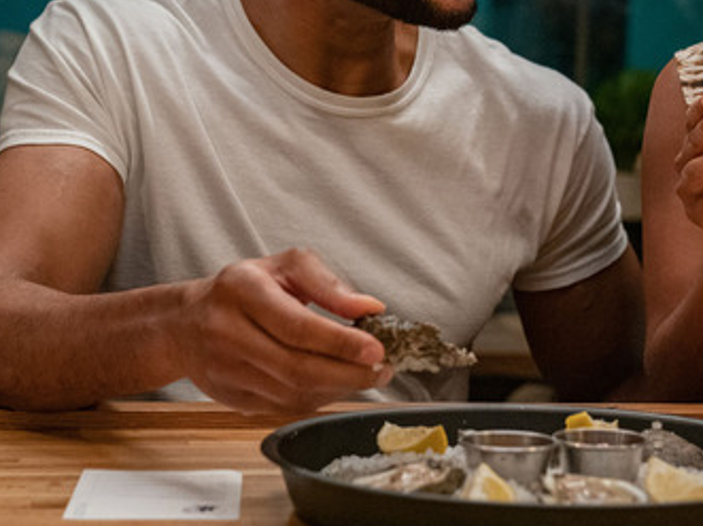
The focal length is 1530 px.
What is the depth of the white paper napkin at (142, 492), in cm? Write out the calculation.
Endpoints: (71, 494), (241, 494)
True span ≈ 12.8 cm
Apparent span = 241 - 71 = 170 px
Distance from the camera = focal length × true span / apparent span = 1530 × 12.8 / 170 = 115.2 cm
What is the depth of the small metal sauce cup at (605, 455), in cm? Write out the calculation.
Endpoints: (554, 437), (645, 450)
True span ≈ 6.4 cm
Apparent span = √((645 - 554)² + (450 - 437)²) = 92 px
Distance from the camera = focal length × true span / apparent span = 1530 × 6.4 / 92 = 106.4 cm
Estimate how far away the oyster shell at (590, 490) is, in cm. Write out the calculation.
Endpoints: (546, 490), (645, 492)
True span ≈ 6.5 cm
Apparent span = √((645 - 546)² + (492 - 490)²) = 99 px
Distance from the camera = focal length × true span / apparent span = 1530 × 6.5 / 99 = 100.5 cm
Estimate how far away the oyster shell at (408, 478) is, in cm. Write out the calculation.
Endpoints: (351, 479), (464, 483)
True span ≈ 7.6 cm
Apparent span = √((464 - 351)² + (483 - 479)²) = 113 px
Distance from the camera = focal length × true span / apparent span = 1530 × 7.6 / 113 = 102.9 cm
